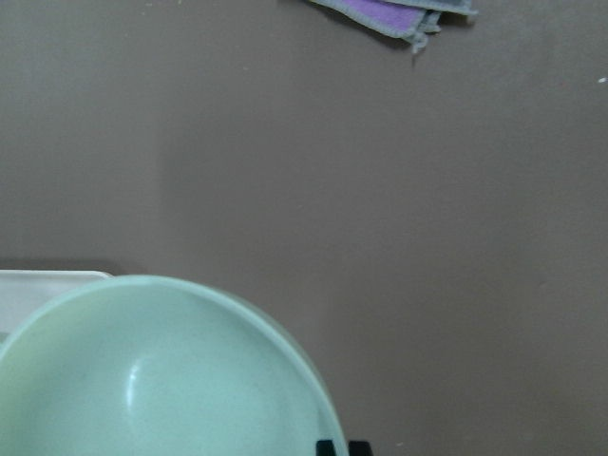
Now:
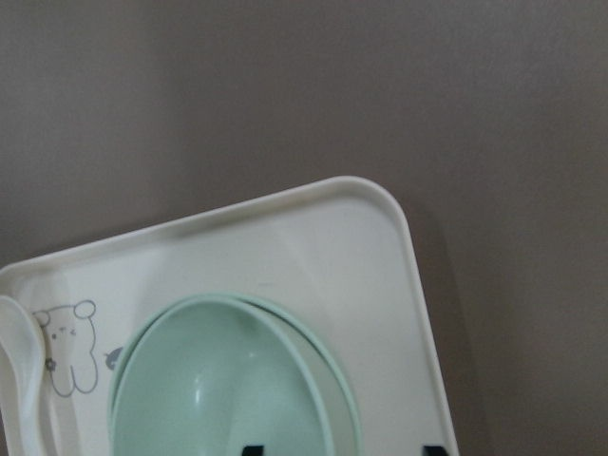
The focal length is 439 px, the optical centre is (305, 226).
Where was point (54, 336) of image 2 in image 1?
out of view
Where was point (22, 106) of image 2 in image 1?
out of view
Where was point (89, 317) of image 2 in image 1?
out of view
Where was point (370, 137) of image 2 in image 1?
[128, 244]
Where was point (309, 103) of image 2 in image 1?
[98, 209]
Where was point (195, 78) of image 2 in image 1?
[35, 169]
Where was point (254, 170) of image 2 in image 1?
[60, 245]
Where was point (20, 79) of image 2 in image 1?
out of view
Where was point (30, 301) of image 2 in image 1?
out of view
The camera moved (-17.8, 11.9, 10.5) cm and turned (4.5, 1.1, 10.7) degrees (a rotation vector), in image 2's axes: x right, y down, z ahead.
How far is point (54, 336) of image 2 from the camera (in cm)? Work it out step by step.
In image 1: out of view, so can't triangulate
Depth by eye ~ 31.1 cm
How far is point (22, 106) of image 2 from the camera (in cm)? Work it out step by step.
In image 1: out of view, so can't triangulate
Depth by eye ~ 32.1 cm
